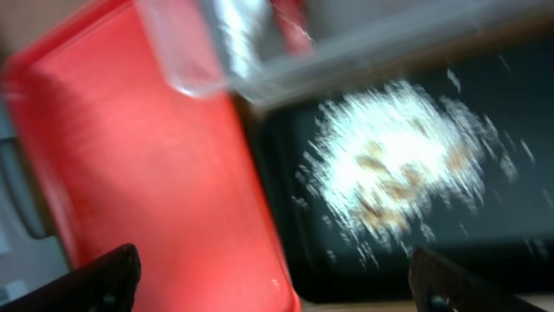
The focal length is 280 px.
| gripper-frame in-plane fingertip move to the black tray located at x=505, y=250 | right 19.5 cm, then down 10.0 cm |
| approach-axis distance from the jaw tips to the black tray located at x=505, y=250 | 11.1 cm |
